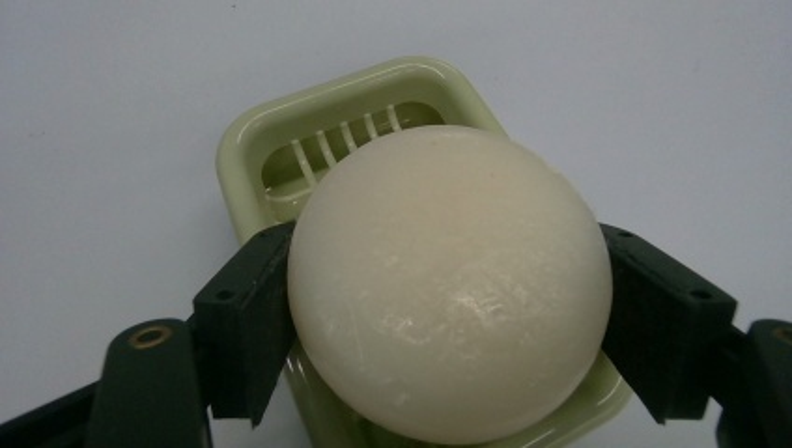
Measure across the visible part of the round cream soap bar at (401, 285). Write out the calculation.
Real size ≈ 6.1 cm
Endpoints: (288, 285), (609, 285)
Size in pixels = 609 - 288 = 321 px
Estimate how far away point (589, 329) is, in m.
0.072
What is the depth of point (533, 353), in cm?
6.7
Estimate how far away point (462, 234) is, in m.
0.072
